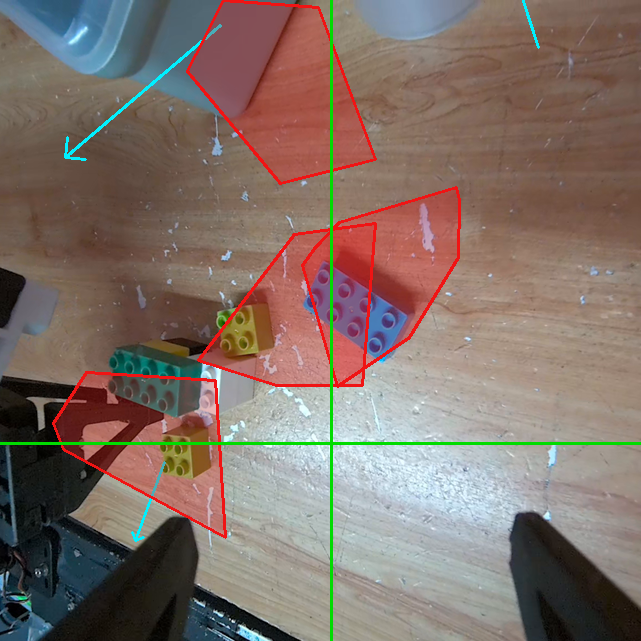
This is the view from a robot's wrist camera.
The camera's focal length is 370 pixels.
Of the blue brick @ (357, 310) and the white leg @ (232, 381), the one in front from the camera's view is the blue brick.
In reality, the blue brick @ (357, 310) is 3.1 cm wide.
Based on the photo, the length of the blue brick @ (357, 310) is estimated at 6.5 cm.
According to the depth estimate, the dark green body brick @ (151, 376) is 24.7 cm from the camera.
